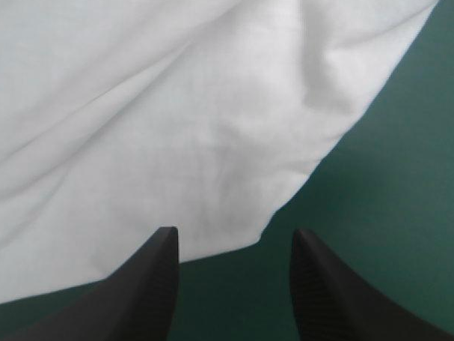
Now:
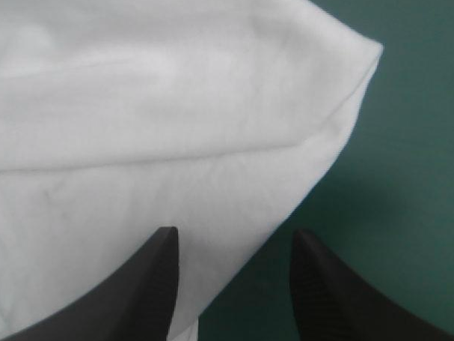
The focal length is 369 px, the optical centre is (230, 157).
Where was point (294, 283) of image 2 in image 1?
on the gripper
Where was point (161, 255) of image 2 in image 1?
on the gripper
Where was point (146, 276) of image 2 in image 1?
on the gripper
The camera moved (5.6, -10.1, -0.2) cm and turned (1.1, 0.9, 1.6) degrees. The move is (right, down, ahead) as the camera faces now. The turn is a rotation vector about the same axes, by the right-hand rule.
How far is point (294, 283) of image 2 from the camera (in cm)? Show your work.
In image 1: it moves with the camera, so can't triangulate
Depth ≈ 11.4 cm
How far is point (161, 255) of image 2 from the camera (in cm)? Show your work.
In image 1: it moves with the camera, so can't triangulate
Depth ≈ 9.8 cm
